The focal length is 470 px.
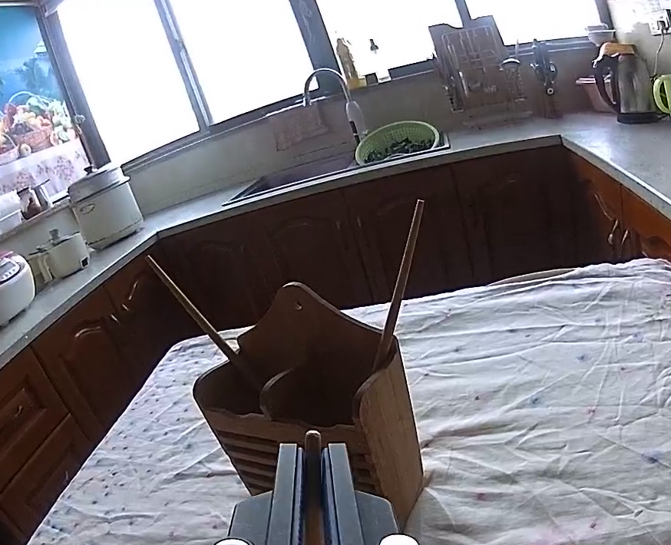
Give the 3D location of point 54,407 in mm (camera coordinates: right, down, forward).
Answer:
(-754, 344, 1073)

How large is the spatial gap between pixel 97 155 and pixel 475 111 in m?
1.948

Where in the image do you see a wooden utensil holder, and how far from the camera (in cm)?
(320, 400), 33.3 cm

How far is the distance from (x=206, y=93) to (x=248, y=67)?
25.6 centimetres

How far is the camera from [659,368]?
1.253 ft

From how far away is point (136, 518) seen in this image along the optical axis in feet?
1.308

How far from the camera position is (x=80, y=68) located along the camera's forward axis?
220.2cm

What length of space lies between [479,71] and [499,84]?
0.087 metres

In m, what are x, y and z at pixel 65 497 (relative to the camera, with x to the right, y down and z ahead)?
(-0.326, 0.262, 0.455)

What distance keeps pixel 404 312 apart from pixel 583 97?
57.40 inches

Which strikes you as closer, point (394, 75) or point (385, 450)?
point (385, 450)

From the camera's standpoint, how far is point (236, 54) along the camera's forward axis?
208.7 centimetres

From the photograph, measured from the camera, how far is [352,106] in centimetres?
176.0

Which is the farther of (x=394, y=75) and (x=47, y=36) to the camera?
(x=47, y=36)

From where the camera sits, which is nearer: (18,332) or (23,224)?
(18,332)

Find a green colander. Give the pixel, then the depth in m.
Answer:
[397, 143], 1.704 m

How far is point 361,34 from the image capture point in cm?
191.3

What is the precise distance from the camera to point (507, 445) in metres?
0.369

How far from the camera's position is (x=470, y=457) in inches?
14.61
